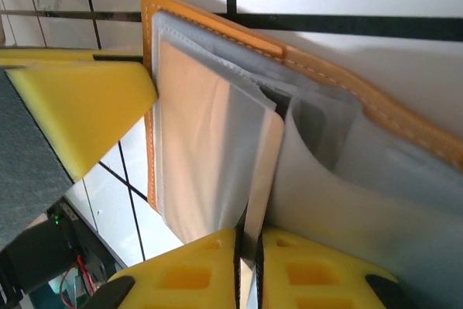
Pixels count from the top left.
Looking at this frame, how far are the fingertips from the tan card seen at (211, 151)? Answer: 3 cm
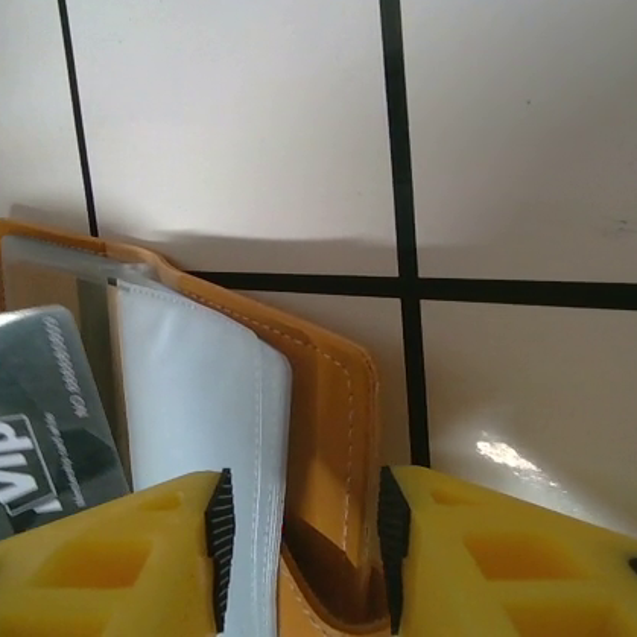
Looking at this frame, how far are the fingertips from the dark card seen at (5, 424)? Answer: 9 cm
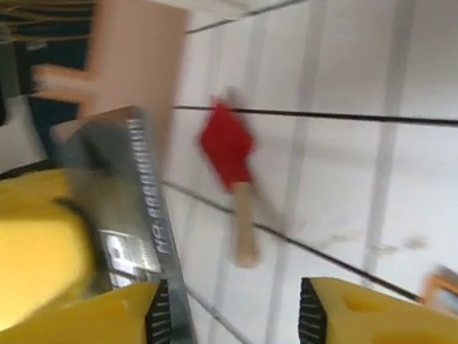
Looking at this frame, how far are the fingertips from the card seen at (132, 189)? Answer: 3 cm
